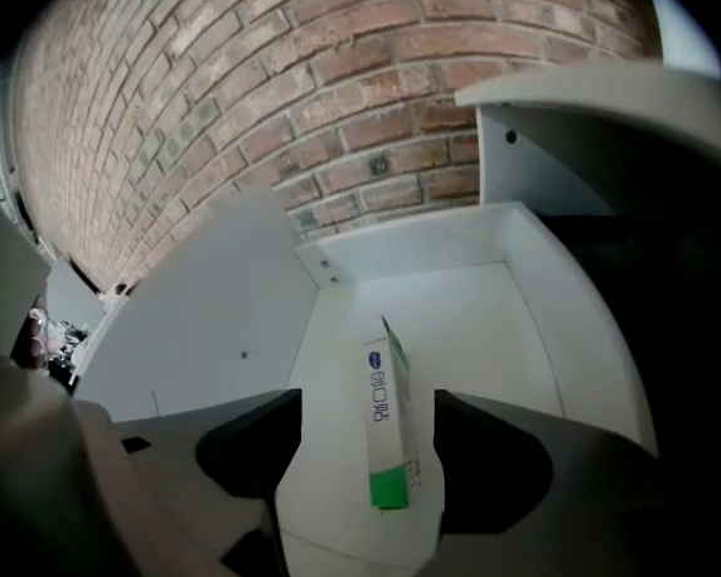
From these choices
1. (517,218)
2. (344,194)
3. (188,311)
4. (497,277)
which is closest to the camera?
(188,311)

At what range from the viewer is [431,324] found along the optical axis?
0.205 m

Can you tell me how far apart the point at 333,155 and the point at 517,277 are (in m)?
0.343

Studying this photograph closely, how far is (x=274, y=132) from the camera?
0.274m

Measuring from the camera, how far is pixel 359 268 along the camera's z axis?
27.1 centimetres

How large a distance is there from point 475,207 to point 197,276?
294 millimetres

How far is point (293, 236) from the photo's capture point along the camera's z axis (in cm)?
27.1

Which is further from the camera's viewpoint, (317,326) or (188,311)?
(317,326)

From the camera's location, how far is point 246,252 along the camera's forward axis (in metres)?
0.189

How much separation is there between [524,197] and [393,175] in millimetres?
217

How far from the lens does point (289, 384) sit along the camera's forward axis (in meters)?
0.215

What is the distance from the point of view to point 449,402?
0.066 metres

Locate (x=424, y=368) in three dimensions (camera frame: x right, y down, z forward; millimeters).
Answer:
(64, 80, 177)

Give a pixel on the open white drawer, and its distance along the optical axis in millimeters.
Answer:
[461,316], 197 millimeters

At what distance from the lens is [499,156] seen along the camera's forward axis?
0.159m

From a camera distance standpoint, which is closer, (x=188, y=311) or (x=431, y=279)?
(x=188, y=311)

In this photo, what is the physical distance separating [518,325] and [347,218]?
0.353 metres

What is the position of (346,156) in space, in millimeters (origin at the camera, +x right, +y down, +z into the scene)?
(-26, -234, 302)
